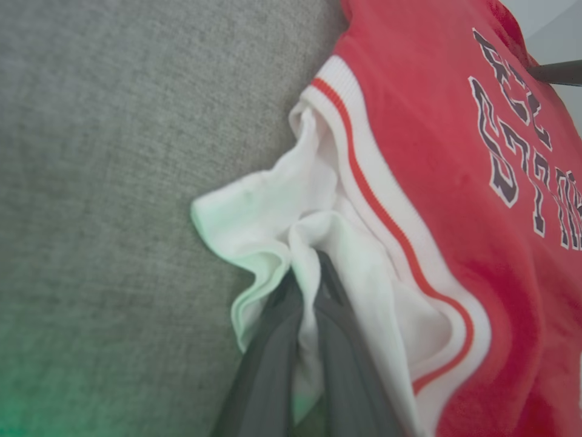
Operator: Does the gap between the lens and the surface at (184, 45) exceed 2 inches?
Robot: Yes
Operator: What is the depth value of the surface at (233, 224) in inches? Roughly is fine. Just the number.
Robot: 3
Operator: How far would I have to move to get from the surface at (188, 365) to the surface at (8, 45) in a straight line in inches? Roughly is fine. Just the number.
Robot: 3
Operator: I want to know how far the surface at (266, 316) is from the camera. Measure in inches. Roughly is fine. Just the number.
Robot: 3
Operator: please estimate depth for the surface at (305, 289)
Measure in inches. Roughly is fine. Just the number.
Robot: 3
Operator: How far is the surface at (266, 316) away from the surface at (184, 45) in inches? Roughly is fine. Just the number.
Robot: 3
